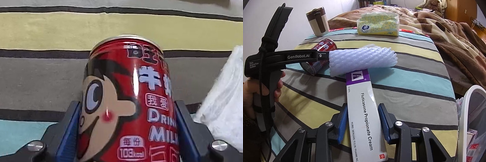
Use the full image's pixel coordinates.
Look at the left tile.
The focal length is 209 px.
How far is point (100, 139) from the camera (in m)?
0.09
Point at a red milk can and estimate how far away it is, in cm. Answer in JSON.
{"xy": [129, 129], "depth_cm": 8.6}
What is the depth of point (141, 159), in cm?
7.8
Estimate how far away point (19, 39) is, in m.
0.15
